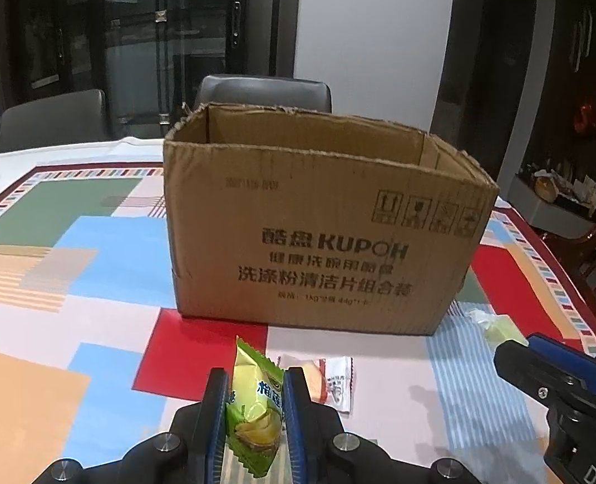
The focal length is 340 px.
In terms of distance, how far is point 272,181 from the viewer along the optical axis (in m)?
0.206

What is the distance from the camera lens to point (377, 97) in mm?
1282

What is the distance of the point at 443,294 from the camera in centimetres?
25.9

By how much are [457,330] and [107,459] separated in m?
0.316

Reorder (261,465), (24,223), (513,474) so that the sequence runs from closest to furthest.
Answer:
(261,465), (513,474), (24,223)

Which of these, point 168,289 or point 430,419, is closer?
point 430,419

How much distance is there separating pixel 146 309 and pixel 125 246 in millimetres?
109

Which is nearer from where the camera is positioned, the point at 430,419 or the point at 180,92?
the point at 430,419

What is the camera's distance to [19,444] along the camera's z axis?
148 millimetres

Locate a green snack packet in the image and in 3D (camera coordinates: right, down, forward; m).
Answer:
[253, 416], at (-0.012, 0.052, 0.092)

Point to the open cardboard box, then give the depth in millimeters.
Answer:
(325,240), 230 millimeters

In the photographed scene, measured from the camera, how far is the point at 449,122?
3.167 metres

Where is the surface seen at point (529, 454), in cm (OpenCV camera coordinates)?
(20.1, 16.2, 19.5)

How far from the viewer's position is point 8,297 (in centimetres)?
25.8

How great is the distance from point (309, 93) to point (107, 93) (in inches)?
44.04

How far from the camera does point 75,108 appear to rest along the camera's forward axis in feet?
2.279

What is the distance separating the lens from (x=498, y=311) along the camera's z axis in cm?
33.6

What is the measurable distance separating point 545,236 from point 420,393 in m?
2.407

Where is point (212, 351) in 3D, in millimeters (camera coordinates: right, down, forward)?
(-66, 85, 251)
